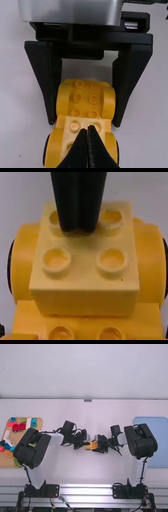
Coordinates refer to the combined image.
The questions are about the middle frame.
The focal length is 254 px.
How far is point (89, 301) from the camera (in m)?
0.075
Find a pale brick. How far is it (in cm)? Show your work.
Position in the image: (85, 291)
Opposite edges: (34, 259), (136, 259)
Apparent size = 136 − 34 = 102 px
Real size ≈ 3.1 cm
Depth = focal length × real size / apparent size = 254 × 3.1 / 102 = 7.7 cm
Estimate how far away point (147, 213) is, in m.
0.142
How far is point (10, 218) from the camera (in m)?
0.145
